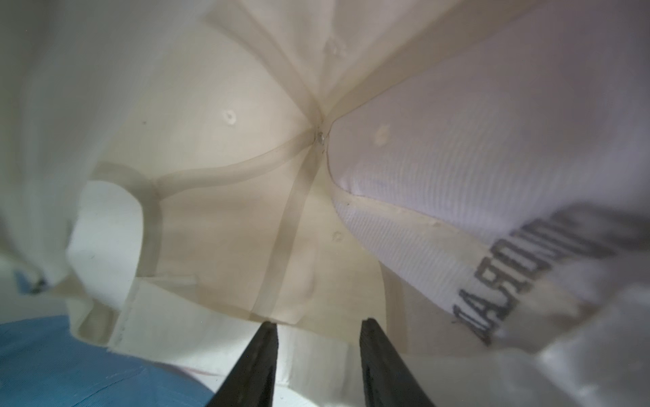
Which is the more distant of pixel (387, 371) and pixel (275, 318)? Pixel (275, 318)
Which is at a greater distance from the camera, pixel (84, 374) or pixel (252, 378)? Pixel (84, 374)
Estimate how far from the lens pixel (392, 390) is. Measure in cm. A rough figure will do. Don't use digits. Six centimetres
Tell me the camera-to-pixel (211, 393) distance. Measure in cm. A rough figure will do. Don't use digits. Twenty-five centimetres
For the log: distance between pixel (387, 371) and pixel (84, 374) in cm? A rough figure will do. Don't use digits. Twenty-three centimetres
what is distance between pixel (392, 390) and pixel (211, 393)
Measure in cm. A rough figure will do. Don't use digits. Twenty-seven centimetres
